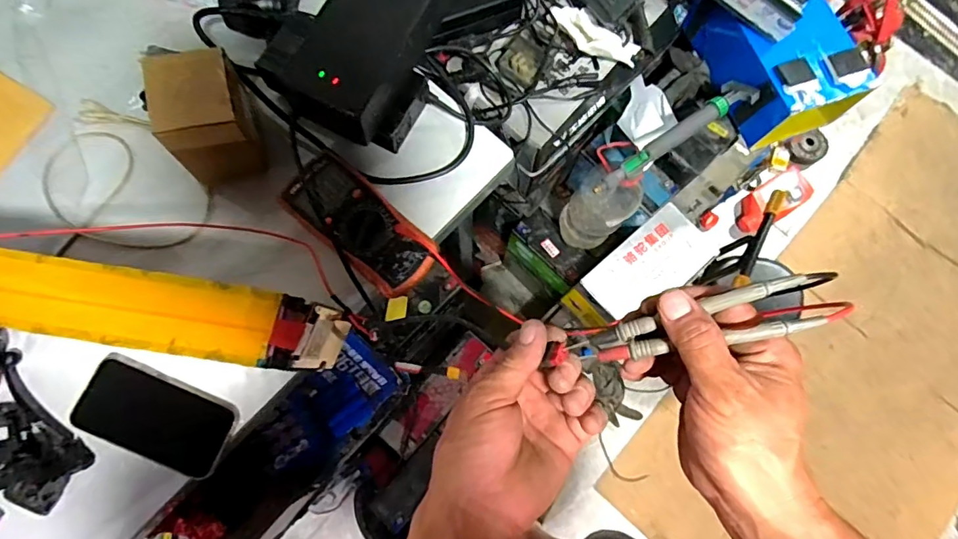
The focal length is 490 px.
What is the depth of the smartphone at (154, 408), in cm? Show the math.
Edges: (85, 387), (223, 447)
Physical size across the line of sight ~ 16.3 cm
Apparent size = sqrt((223 - 85)**2 + (447 - 387)**2) = 150 px
Depth = focal length * physical size / apparent size = 490 * 16.3 / 150 = 53.2 cm
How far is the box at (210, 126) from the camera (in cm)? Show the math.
Edges: (179, 51), (218, 185)
Physical size across the line of sight ~ 15.4 cm
Apparent size = sqrt((218 - 179)**2 + (185 - 51)**2) = 140 px
Depth = focal length * physical size / apparent size = 490 * 15.4 / 140 = 53.9 cm
